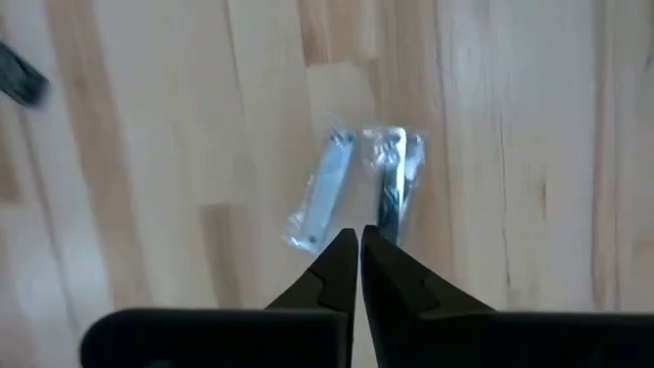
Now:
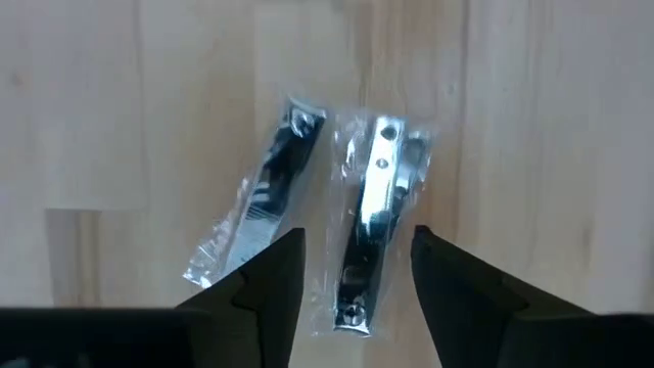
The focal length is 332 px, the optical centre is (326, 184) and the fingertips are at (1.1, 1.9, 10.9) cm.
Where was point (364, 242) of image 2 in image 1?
[389, 208]
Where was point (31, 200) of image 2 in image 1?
[188, 201]
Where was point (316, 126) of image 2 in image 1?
[350, 140]
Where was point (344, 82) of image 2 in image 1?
[365, 109]
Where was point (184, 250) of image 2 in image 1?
[279, 222]
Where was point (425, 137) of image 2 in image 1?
[421, 138]
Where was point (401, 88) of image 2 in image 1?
[401, 108]
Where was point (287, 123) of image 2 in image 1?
[332, 141]
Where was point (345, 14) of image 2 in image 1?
[361, 67]
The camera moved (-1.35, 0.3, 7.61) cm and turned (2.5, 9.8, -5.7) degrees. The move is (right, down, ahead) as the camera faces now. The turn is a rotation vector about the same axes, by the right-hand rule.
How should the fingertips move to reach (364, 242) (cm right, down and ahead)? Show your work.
Match in image 1: (389, 208)
Lens distortion: small
Without the rotation = (389, 208) rotated by (-2.5, -9.8, 5.7) degrees = (328, 225)
Parallax in x = 328 - 364 = -36 px
Pixels from centre = 328 - 326 = 2 px
Depth = (focal length · move right - pixels from centre · move ahead) / parallax = (332 · (-1.35) - 2 · 7.61) / (-36) = (-448.2 - 15.22) / (-36) = -463.42 / (-36) = 12.9 cm
Right of the camera = (x - centre x) · depth / focal length = (364 - 326) · 12.9 / 332 = 1.5 cm
Down from the camera = (y - centre y) · depth / focal length = (242 - 184) · 12.9 / 332 = 2.3 cm
Offset = (right, down, depth) - fingertips = (1.5, 2.3, 12.9) - (1.1, 1.9, 10.9) = (0.4, 0.4, 2.0) cm
Is that point where the fingertips would close? no
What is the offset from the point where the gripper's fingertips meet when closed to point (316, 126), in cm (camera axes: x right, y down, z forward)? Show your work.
Match in image 1: (350, 140)
Lens distortion: small
Without the rotation = (350, 140) rotated by (-2.5, -9.8, 5.7) degrees = (297, 154)
Parallax in y = 154 - 126 = 28 px
Pixels from centre = 154 - 184 = -30 px
Depth = (focal length · move down - pixels from centre · move ahead) / parallax = (332 · 0.3 - (-30) · 7.61) / 28 = (99.6 - (-228.3)) / 28 = 327.9 / 28 = 11.7 cm
Right of the camera = (x - centre x) · depth / focal length = (316 - 326) · 11.7 / 332 = -0.4 cm
Down from the camera = (y - centre y) · depth / focal length = (126 - 184) · 11.7 / 332 = -2.0 cm
Offset = (right, down, depth) - fingertips = (-0.4, -2.0, 11.7) - (1.1, 1.9, 10.9) = (-1.5, -3.9, 0.8) cm
Is that point where the fingertips would close? no
